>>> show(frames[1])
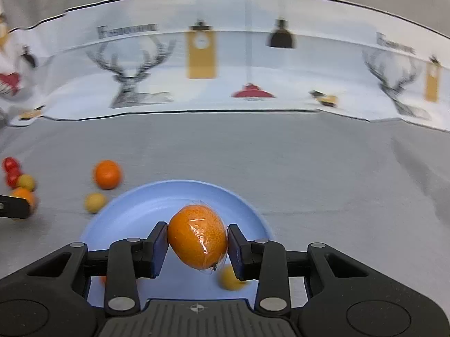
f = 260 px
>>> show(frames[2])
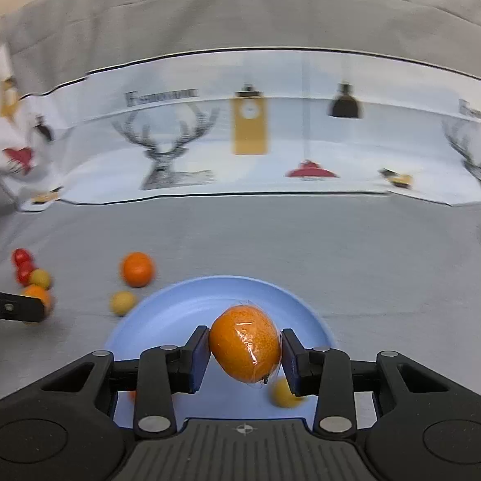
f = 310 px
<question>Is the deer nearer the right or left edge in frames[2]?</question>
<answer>Left</answer>
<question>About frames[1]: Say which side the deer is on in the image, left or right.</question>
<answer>Left</answer>
